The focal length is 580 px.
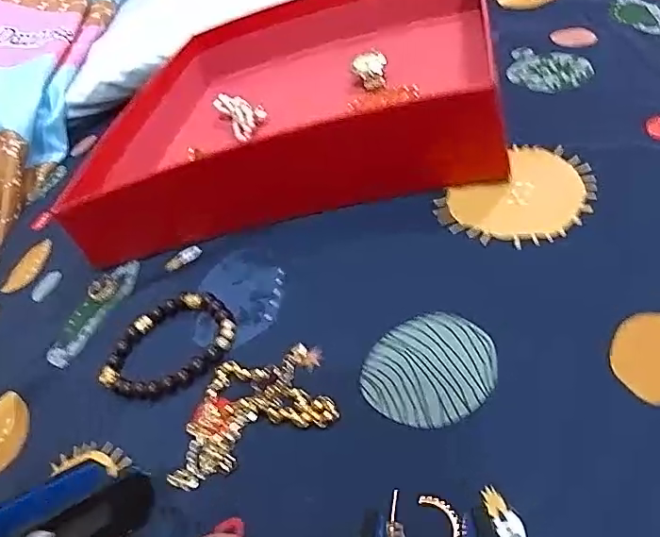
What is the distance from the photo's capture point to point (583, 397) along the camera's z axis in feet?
0.564

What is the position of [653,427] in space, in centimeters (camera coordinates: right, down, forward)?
(9.9, 4.6, 15.5)

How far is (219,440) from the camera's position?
216mm

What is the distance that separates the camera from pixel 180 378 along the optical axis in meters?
0.243

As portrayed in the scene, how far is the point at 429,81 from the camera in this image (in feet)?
1.162

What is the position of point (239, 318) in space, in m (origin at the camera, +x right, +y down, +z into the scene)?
(-0.040, 0.021, 0.260)

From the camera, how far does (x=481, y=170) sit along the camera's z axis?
256 millimetres

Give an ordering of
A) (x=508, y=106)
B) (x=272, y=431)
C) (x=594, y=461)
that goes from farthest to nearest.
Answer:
(x=508, y=106), (x=272, y=431), (x=594, y=461)

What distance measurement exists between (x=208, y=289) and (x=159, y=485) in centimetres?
10.0

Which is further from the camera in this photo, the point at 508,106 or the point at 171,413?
the point at 508,106

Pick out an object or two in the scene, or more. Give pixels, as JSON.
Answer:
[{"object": "bracelet", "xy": [168, 347]}, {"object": "gold hoop earring", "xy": [428, 534]}, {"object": "chain", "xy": [251, 412]}]

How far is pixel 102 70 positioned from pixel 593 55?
1.532 feet

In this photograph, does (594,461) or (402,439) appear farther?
(402,439)

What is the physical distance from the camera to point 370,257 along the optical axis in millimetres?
254

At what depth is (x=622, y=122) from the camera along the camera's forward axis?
265 mm

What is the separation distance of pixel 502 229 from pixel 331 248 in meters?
0.077

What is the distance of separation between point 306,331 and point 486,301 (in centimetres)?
7.3

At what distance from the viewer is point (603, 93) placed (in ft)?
0.946
